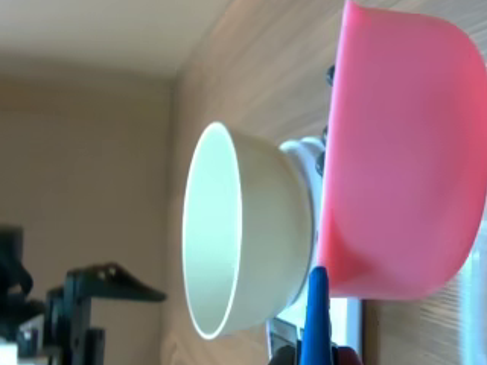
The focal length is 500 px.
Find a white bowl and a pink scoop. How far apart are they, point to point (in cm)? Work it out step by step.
White bowl: at (247, 236), depth ≈ 31.8 cm
Pink scoop: at (408, 146), depth ≈ 11.2 cm
Gap across the image ≈ 7.7 cm
Depth gap = 31.8 − 11.2 = 20.6 cm
Straight-line distance = √(gap across the image² + depth gap²) = √(7.7² + 20.6²) = 22.0 cm
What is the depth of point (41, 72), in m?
1.003
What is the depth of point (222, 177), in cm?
45.5
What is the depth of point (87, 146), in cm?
104.1
